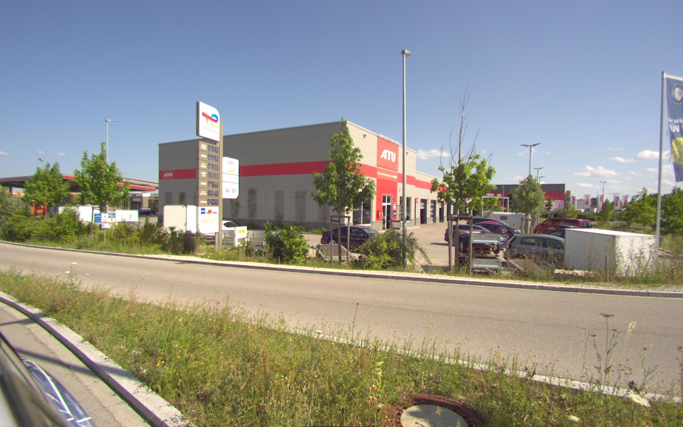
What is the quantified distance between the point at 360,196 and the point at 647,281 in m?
8.14

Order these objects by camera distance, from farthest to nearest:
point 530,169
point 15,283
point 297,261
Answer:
point 530,169 → point 297,261 → point 15,283

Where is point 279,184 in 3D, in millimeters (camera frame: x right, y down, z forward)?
(-5174, -2452, 32076)

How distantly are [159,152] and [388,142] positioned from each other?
26332 mm

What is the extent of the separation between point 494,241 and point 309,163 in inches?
758

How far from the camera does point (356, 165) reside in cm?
1294

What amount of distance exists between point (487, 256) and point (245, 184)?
25.1 m

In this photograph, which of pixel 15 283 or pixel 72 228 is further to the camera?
pixel 72 228

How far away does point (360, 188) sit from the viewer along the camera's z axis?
12.8 metres

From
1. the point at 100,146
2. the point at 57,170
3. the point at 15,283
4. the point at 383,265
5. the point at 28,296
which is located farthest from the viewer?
the point at 57,170

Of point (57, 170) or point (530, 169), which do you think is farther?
point (530, 169)

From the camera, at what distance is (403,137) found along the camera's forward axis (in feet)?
41.2

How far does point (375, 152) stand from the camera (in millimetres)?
33410

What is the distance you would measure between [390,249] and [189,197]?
32.6 meters

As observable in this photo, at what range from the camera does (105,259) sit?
44.5 feet

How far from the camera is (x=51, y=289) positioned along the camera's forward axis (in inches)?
254

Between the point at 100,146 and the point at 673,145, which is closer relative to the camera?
the point at 673,145

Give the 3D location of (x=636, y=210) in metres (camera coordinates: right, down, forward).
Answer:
(39.32, -0.27, 46.48)

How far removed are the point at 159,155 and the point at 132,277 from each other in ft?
119

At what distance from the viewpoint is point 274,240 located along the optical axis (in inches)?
558

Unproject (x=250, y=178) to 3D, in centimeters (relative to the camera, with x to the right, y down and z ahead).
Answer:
(-816, -313, 3393)

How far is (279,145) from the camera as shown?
3213cm

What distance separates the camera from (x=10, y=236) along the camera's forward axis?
25.1 meters
